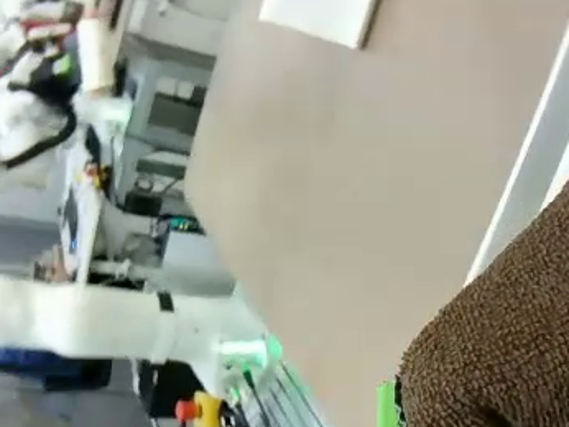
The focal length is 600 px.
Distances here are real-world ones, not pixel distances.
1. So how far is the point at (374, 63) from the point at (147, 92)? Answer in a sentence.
The point at (374, 63) and the point at (147, 92) sit about 171.8 centimetres from each other.
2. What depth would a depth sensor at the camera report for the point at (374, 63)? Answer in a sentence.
Measured from the camera, the point at (374, 63) is 59.6 centimetres away.
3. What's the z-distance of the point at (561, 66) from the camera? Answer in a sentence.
The point at (561, 66) appears at a camera distance of 35.7 centimetres.
